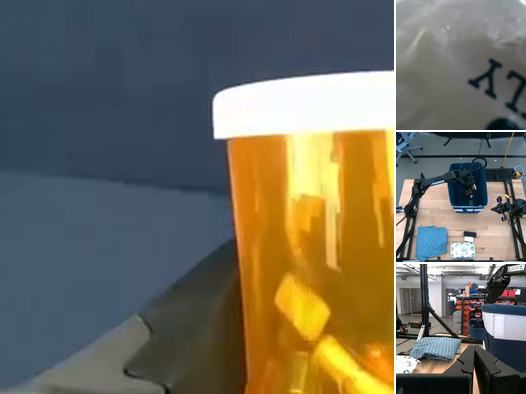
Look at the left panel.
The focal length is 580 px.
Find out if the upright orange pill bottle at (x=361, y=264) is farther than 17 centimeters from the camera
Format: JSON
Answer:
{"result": false}
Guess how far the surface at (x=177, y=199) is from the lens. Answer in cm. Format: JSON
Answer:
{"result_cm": 27.1}
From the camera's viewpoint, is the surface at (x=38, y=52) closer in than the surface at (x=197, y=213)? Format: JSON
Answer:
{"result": true}
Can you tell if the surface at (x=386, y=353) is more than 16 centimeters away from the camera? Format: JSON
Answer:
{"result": false}
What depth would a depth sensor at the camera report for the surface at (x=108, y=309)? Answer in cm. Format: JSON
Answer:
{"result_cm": 26.2}
